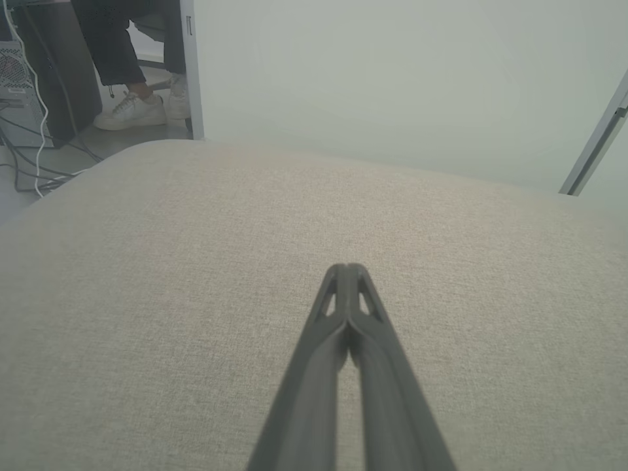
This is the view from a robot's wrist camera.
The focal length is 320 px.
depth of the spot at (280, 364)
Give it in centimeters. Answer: 21.5 cm
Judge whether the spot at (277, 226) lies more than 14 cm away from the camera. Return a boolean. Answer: true
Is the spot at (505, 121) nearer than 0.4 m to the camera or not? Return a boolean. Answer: false
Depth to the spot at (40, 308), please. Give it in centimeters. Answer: 24.2 cm
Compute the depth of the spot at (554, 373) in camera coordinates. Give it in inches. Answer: 8.4 in
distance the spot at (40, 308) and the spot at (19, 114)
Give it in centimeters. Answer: 135.5 cm
